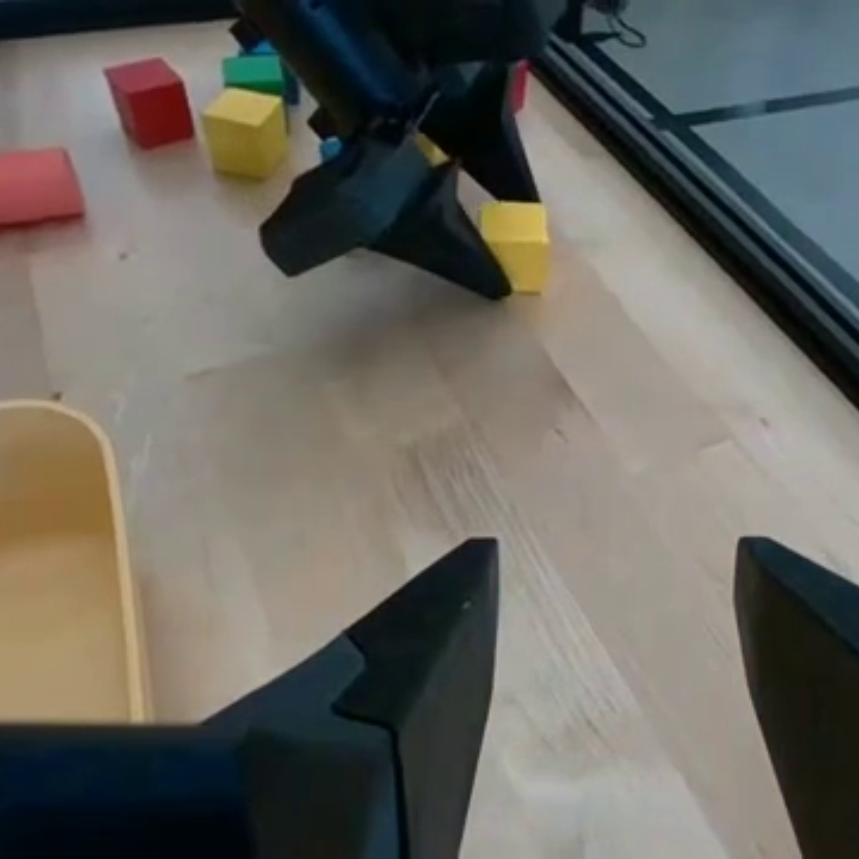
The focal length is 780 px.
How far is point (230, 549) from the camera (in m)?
0.258
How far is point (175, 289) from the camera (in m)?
0.334
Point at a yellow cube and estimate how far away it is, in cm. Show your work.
Pixel: (244, 115)
Edges: (245, 91), (245, 175)
Span in pixels = 175 − 91 = 84 px
Actual span ≈ 4.0 cm
Distance from the camera = focal length × actual span / span in pixels = 780 × 4.0 / 84 = 37.1 cm
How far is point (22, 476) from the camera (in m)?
0.226
